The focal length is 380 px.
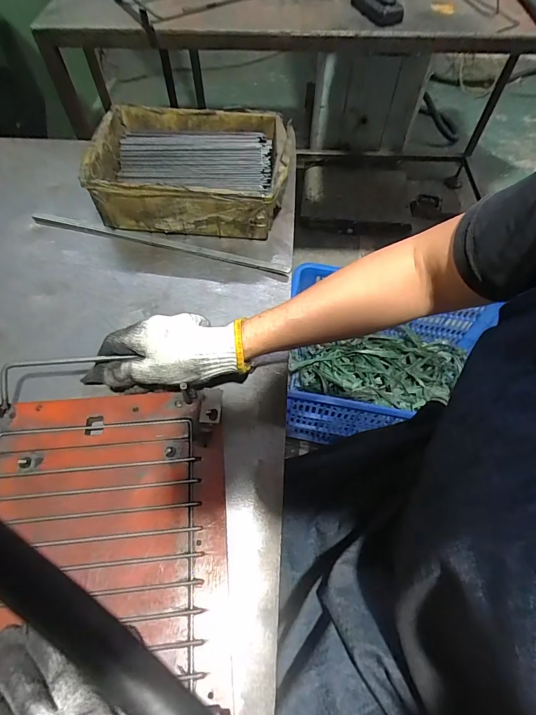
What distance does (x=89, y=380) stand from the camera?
0.396m

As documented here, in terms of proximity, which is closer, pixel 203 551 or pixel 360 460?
pixel 203 551

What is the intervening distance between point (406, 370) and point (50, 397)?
37.97 inches

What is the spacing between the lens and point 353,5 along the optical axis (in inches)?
25.30

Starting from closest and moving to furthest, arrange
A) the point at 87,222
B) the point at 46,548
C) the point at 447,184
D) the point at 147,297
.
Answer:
1. the point at 46,548
2. the point at 147,297
3. the point at 87,222
4. the point at 447,184

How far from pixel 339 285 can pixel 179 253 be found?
23.8 cm

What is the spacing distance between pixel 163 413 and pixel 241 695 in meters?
0.236

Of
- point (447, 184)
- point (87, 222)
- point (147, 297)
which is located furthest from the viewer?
point (447, 184)

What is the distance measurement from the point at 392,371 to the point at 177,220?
0.814 metres

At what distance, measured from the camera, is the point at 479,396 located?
260mm

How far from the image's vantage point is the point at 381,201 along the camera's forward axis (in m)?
1.487

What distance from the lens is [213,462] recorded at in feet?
1.170

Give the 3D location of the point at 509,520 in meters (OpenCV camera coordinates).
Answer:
(0.135, 0.091, 0.211)

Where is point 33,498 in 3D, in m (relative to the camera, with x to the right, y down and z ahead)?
(-0.208, 0.125, 0.334)

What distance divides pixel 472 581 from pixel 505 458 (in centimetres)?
7.6

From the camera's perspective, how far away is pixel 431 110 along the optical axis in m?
1.870

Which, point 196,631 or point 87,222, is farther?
point 87,222

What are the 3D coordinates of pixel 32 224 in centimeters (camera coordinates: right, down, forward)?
(-32.1, -18.2, 51.4)

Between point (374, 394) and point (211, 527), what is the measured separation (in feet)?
2.685

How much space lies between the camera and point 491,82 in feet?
6.011

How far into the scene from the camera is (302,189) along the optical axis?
153.3 centimetres

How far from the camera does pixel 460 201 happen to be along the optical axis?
4.955 feet

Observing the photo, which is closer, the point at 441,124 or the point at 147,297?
the point at 147,297
